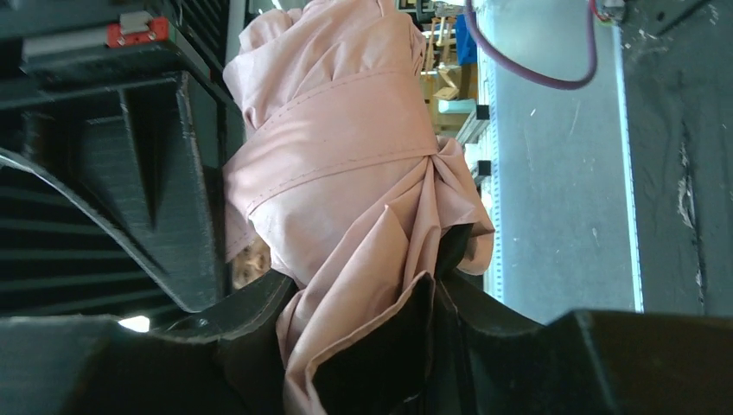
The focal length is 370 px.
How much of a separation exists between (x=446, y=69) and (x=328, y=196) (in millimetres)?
3149

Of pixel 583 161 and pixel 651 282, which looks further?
pixel 583 161

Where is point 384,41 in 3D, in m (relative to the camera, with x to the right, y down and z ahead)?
(0.007, -0.055, 0.124)

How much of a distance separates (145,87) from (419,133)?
9.3 cm

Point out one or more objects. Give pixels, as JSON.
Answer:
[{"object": "stitched band", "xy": [336, 168]}]

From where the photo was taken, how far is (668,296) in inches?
10.11

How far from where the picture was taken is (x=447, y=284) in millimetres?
97

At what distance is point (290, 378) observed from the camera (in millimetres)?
82

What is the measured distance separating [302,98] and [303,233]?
4.6 centimetres

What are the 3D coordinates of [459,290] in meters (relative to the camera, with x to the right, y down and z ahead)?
(0.024, 0.021, 0.092)

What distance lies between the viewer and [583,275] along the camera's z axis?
369mm

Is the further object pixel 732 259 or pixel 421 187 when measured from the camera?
pixel 732 259

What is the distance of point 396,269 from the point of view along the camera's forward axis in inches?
3.85

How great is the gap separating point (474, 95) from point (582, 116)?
283.2cm

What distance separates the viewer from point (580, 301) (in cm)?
37.7

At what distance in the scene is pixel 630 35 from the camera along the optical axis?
29.9cm

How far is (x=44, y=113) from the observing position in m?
0.131

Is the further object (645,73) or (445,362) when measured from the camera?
(645,73)
